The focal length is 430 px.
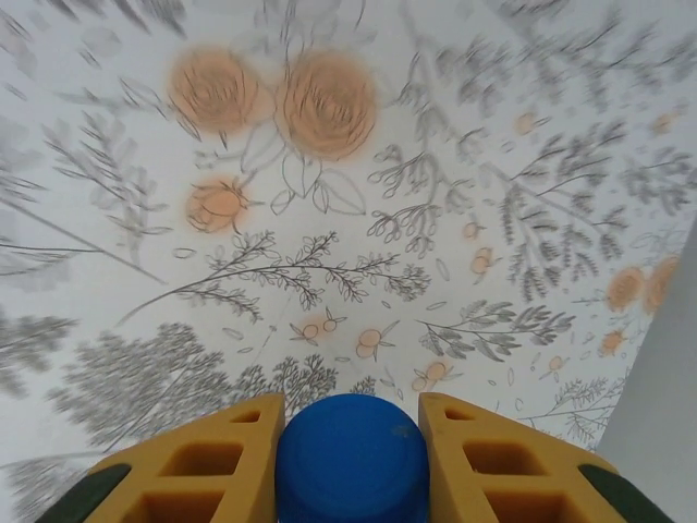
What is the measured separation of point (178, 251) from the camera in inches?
6.11

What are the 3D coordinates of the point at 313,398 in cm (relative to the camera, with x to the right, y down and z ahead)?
(-1.7, 6.4, 19.9)

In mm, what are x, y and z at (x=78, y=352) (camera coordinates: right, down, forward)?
(-97, 33, 153)

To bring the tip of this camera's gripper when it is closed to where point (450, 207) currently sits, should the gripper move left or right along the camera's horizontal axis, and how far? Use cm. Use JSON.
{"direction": "right", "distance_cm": 4.5}

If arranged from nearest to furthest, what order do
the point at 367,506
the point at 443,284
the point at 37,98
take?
the point at 367,506 < the point at 37,98 < the point at 443,284

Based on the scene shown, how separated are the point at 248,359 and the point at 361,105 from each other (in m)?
0.112

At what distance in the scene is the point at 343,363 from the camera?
200 mm

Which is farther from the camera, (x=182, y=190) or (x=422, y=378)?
(x=422, y=378)

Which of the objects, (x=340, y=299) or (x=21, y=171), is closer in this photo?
(x=21, y=171)

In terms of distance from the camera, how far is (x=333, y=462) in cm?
7.3

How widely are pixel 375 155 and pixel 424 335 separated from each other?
93 millimetres

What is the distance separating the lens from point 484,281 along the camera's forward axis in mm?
218

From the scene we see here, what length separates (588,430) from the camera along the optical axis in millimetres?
302

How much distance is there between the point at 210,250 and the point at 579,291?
209 millimetres

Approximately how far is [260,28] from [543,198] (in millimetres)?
155

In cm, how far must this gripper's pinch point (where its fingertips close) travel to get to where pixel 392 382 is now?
12.7

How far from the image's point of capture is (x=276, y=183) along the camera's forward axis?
0.162 metres

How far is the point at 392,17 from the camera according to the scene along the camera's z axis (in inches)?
6.28

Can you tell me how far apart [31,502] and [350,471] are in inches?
6.36

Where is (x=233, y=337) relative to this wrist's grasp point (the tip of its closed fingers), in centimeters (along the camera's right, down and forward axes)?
(-4.8, -0.3, 8.0)

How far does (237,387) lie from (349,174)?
10.0 centimetres

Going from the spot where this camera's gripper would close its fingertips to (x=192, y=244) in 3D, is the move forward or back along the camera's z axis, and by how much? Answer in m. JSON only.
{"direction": "forward", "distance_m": 0.063}

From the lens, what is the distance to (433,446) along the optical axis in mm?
68

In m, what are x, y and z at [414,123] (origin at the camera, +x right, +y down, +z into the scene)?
(0.027, -0.056, 0.176)

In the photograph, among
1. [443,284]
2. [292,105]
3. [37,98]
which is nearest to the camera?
[37,98]

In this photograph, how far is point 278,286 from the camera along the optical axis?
175 millimetres
